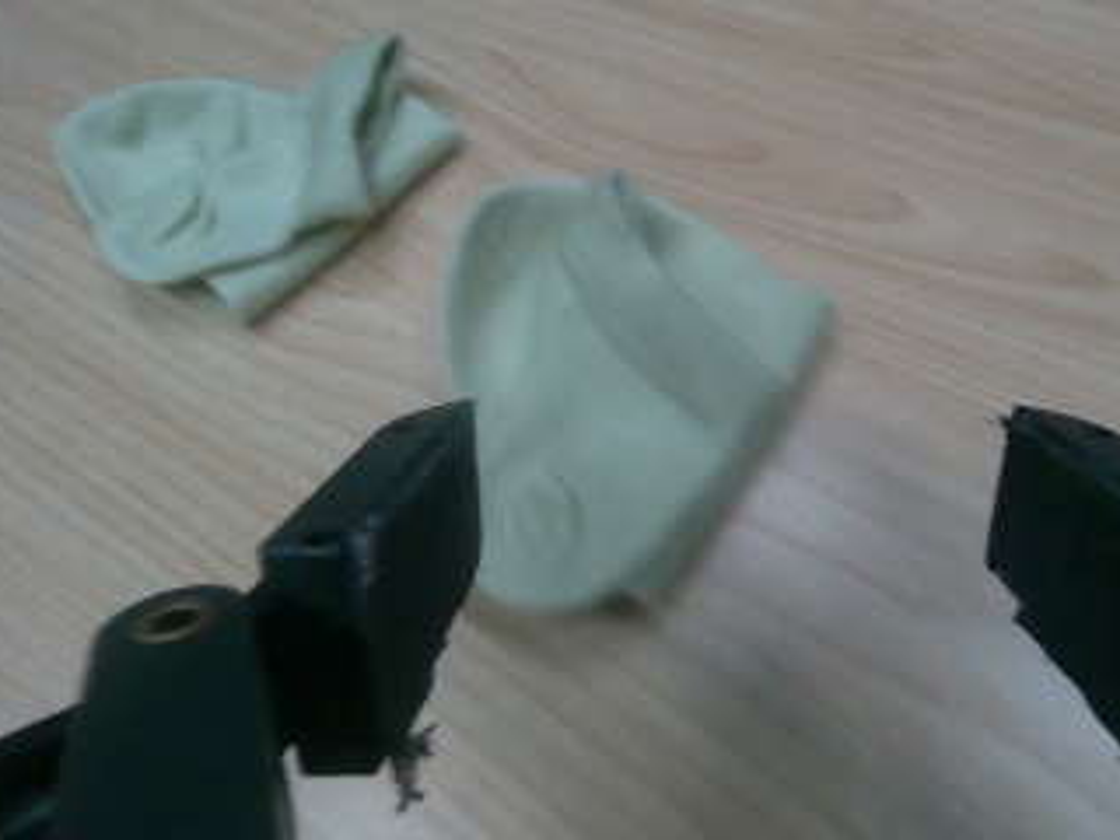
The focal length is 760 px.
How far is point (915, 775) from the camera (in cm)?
13.2
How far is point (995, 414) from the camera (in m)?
0.166
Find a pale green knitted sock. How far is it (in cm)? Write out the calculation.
Position in the image: (232, 176)
Edge pixels: (101, 246), (405, 94)
Size in the image = √((405 − 101)² + (246 − 94)²) = 340 px
True size ≈ 8.9 cm
Distance = focal length × true size / size in the image = 760 × 8.9 / 340 = 19.9 cm
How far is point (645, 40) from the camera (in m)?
0.243
